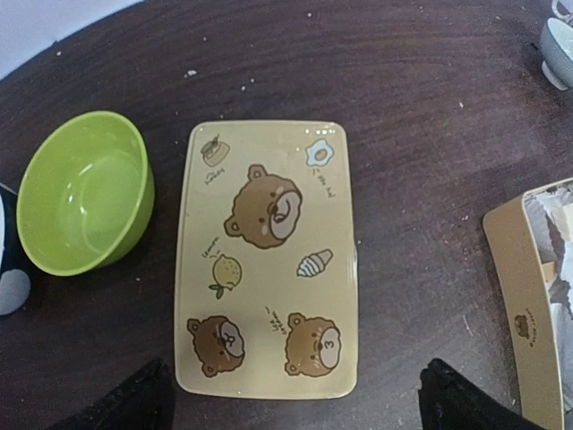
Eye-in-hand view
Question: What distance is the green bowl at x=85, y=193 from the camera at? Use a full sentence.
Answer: The green bowl at x=85, y=193 appears at a camera distance of 7.8 in.

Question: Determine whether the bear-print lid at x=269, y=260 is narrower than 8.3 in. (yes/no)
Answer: yes

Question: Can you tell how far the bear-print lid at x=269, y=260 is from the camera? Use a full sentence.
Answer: The bear-print lid at x=269, y=260 lies at roughly 7.4 in from the camera.

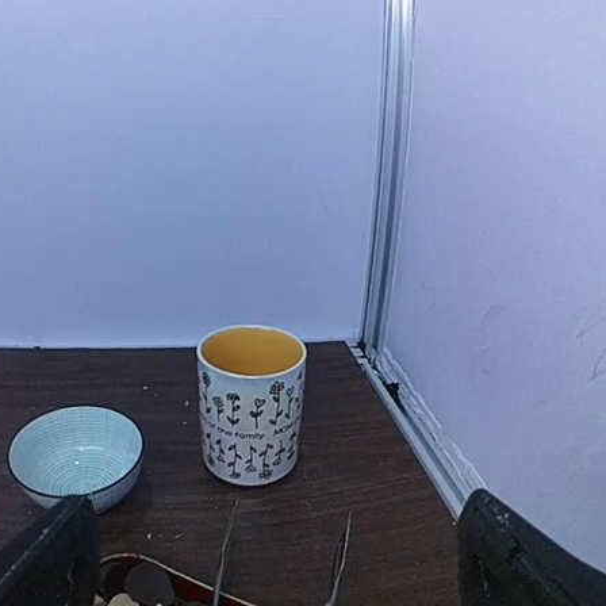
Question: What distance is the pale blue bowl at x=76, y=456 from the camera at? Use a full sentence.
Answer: The pale blue bowl at x=76, y=456 appears at a camera distance of 14.2 in.

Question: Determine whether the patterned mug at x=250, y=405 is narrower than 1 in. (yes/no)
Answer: no

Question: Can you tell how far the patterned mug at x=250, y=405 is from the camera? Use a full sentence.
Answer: The patterned mug at x=250, y=405 lies at roughly 13.2 in from the camera.

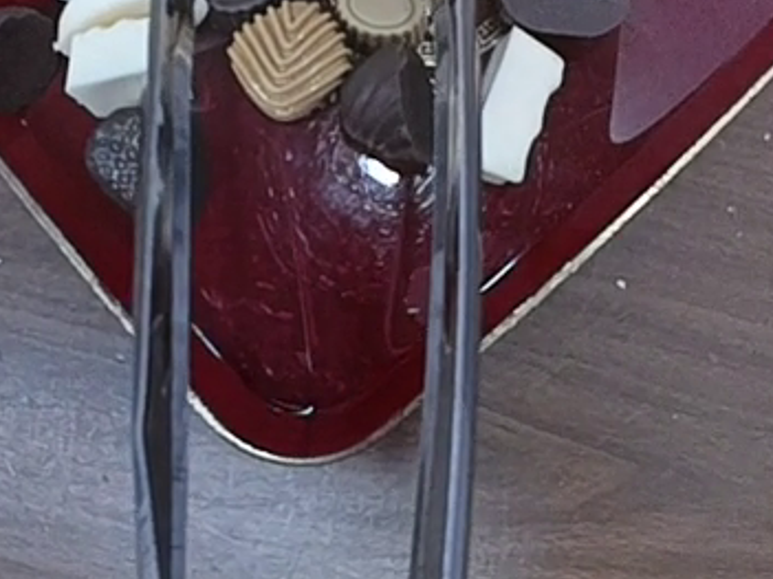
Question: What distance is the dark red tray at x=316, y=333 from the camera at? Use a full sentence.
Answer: The dark red tray at x=316, y=333 appears at a camera distance of 7.7 in.

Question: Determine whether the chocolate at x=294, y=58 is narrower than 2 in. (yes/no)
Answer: yes

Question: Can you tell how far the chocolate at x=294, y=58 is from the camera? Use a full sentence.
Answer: The chocolate at x=294, y=58 lies at roughly 6.8 in from the camera.

